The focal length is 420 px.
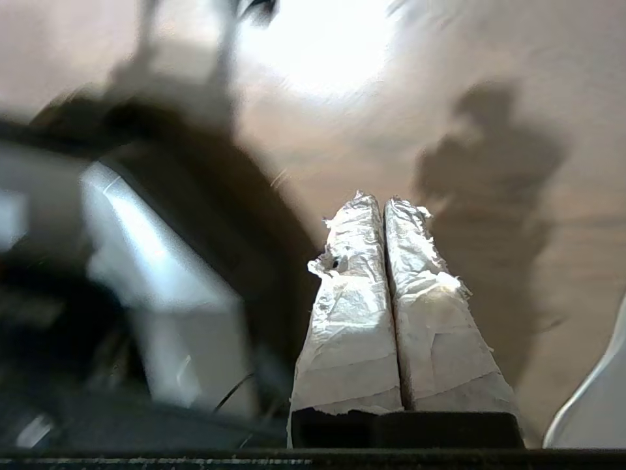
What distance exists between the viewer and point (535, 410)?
66.2 cm

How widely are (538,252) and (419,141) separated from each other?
0.22 meters

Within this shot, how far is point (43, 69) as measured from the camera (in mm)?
578

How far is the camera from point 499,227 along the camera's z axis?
0.55 m

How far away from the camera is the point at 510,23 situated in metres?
0.45

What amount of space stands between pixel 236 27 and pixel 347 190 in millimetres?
238

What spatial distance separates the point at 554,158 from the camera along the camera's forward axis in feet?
1.63

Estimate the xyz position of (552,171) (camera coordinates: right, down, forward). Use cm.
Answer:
(29.7, -7.9, 50.3)

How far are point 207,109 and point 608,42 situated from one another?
18.79 inches

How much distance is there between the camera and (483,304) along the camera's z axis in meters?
0.60

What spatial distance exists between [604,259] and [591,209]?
77 millimetres

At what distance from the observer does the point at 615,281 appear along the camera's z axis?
541 mm

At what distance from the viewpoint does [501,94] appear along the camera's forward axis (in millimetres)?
480

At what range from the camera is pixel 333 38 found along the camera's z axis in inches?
19.42

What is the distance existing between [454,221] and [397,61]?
8.51 inches

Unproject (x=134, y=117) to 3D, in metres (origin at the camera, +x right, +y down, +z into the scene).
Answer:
(-0.237, -0.155, 0.580)

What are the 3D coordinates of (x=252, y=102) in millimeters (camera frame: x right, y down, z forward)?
(-77, -167, 541)

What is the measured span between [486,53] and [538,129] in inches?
4.34
